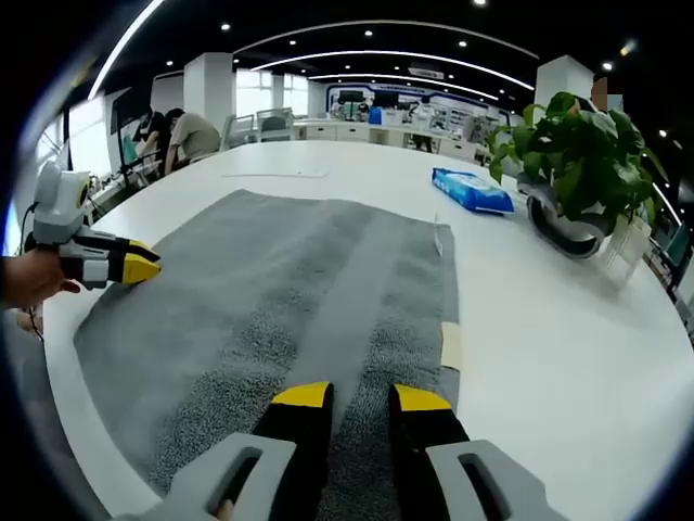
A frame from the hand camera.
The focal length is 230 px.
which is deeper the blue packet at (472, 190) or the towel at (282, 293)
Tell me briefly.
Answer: The blue packet.
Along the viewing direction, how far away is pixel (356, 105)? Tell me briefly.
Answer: Estimated at 4129 mm.
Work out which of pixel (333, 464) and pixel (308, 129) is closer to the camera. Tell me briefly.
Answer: Pixel (333, 464) is nearer.
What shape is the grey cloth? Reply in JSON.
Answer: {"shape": "roughly rectangular"}
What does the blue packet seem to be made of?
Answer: Soft plastic film
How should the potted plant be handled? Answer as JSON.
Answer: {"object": "potted plant", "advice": "hold it by the pot, keep it upright and avoid crushing the leaves"}
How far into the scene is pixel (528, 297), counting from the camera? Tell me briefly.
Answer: I'd say 185 mm.
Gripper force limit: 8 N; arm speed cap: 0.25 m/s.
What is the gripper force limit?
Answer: The gripper force limit is 8 N.
